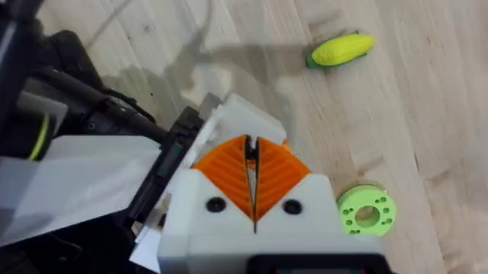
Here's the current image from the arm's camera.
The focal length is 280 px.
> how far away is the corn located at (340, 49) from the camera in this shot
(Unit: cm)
I'd estimate 35.2 cm.
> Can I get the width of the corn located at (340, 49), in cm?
Something like 3.5 cm.
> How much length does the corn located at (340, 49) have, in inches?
Maybe 3.6 in.
